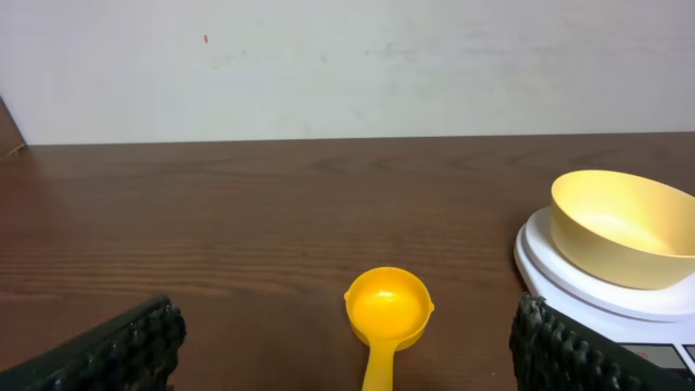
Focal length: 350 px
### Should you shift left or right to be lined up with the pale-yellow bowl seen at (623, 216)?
Confirmed: right.

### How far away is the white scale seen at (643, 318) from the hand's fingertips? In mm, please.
It measures 281 mm.

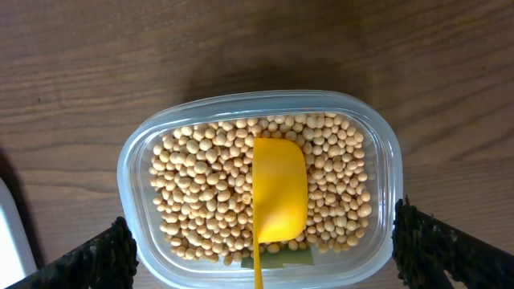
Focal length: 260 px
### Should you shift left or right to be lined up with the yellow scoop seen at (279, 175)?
Confirmed: right.

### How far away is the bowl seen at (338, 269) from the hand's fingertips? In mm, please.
It measures 96 mm.

